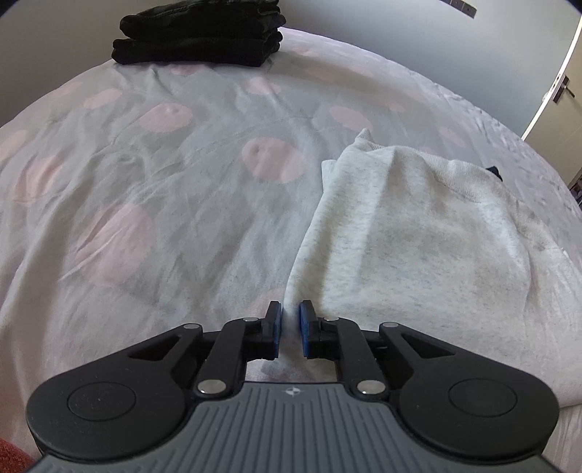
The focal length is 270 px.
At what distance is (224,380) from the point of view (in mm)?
64

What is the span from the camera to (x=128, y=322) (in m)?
0.147

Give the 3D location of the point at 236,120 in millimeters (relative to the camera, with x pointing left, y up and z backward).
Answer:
(68, 152, -305)

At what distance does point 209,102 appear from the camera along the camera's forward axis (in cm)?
32.3

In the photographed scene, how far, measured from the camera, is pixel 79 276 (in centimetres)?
15.2

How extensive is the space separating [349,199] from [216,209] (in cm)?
10.8

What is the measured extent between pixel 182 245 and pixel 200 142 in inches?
5.33

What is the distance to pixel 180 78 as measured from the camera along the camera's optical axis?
0.359 m

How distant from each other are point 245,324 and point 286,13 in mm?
2113

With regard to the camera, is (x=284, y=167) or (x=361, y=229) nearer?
(x=361, y=229)

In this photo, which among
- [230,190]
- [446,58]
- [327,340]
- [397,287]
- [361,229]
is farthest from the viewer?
[446,58]

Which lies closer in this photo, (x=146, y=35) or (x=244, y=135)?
(x=244, y=135)

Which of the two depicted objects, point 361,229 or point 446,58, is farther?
point 446,58

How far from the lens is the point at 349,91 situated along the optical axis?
453mm

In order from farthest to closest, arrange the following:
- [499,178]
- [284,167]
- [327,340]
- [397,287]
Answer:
[499,178]
[284,167]
[397,287]
[327,340]

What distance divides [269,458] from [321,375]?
0.112 metres

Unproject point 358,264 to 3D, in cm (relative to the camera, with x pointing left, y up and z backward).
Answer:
(-4.3, -1.4, -17.3)

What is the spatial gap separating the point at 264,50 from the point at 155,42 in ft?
0.741

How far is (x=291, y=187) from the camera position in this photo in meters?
0.253

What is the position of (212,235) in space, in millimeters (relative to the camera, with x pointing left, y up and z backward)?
(61, 6, -200)

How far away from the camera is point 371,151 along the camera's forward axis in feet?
0.846

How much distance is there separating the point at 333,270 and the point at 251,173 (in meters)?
0.133

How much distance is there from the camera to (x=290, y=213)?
0.232 m
